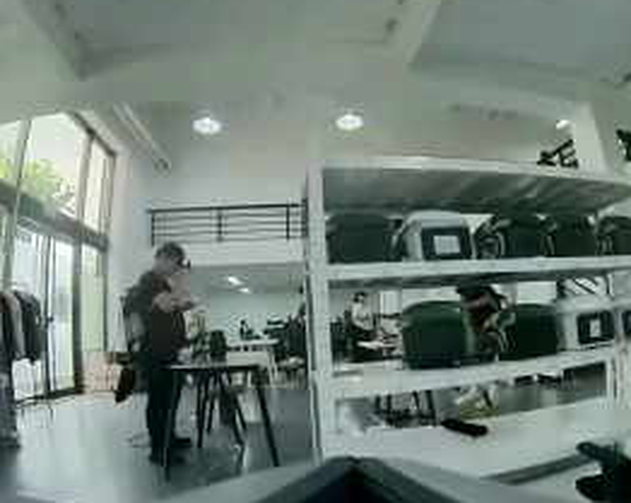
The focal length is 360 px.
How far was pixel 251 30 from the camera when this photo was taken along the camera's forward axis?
187.4 centimetres

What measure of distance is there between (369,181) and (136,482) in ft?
7.177

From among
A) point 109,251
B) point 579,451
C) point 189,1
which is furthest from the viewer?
point 109,251

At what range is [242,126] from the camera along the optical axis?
22.029 ft

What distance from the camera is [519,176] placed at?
140.3 centimetres

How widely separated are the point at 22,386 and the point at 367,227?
4.385 metres

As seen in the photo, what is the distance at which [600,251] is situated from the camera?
1483mm

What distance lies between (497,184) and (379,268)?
0.727 meters

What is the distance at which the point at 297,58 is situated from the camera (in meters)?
1.968

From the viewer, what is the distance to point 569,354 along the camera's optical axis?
4.200 feet

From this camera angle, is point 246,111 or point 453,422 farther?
point 246,111

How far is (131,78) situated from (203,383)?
2155 mm

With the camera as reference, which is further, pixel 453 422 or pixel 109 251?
pixel 109 251

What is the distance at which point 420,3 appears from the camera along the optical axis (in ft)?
4.927

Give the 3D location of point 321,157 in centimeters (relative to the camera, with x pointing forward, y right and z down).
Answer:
(132.2, 2.0, -34.7)

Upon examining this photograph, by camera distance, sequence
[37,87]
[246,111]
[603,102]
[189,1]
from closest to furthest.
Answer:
[189,1], [37,87], [603,102], [246,111]

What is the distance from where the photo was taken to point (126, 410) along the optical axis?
12.185 ft

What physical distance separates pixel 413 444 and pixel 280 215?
5439mm

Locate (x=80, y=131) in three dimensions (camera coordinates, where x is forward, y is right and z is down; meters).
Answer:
(5.093, -3.651, -1.894)

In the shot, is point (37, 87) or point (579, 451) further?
point (37, 87)

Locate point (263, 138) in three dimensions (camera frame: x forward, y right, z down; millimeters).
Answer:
(6732, -985, -2136)

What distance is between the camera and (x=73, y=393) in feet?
14.530

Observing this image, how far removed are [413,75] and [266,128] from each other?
16.955ft
